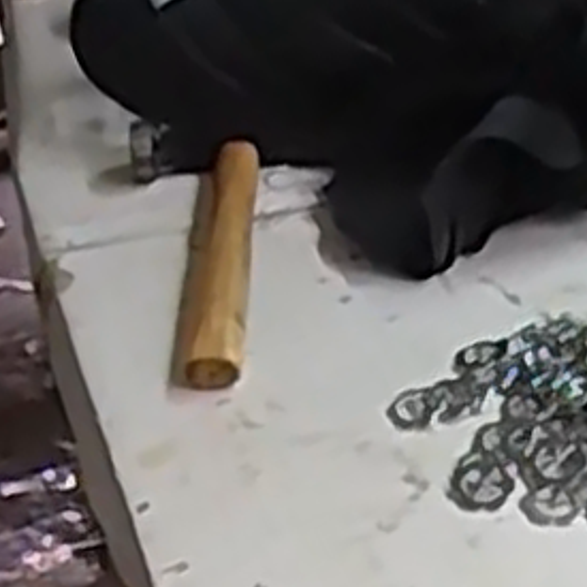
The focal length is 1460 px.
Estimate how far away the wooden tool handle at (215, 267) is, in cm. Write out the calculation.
Edge pixels: (228, 144), (205, 392)
True size ≈ 12.9 cm
Apparent size = √((228 - 205)² + (392 - 144)²) = 249 px
Depth = focal length × true size / apparent size = 1460 × 12.9 / 249 = 75.6 cm
